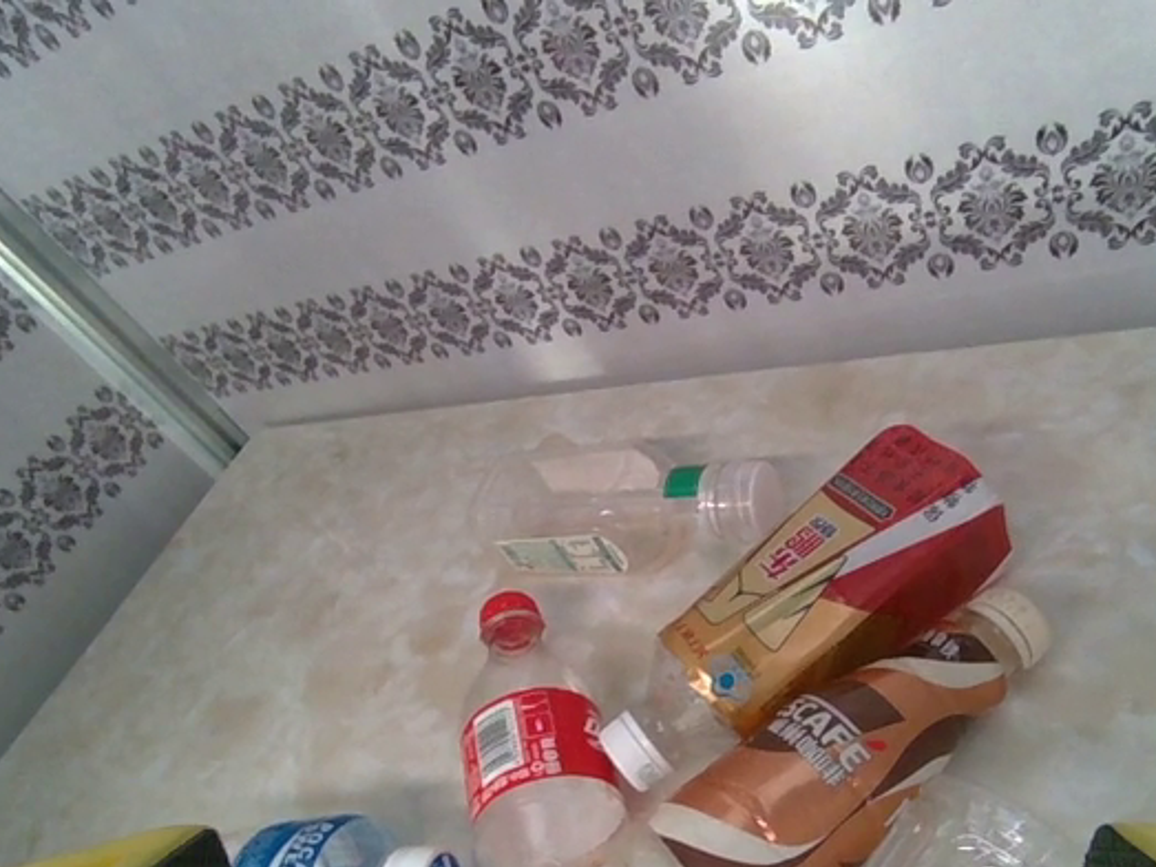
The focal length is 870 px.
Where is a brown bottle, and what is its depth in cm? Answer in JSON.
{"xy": [794, 808], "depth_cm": 28.3}
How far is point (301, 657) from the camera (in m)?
0.54
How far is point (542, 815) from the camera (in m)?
0.32
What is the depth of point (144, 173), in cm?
59.0
